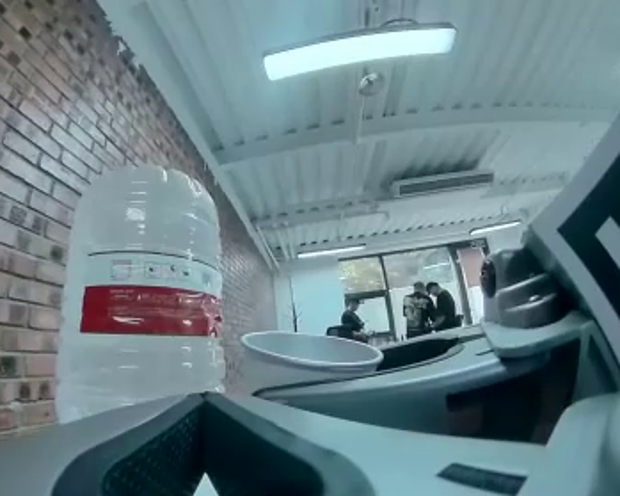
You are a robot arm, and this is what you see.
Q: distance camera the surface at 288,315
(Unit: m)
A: approximately 4.38 metres
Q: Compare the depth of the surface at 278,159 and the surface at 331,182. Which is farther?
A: the surface at 331,182
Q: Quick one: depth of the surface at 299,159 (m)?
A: approximately 2.87 metres
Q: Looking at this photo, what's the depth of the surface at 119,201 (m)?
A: approximately 0.27 metres
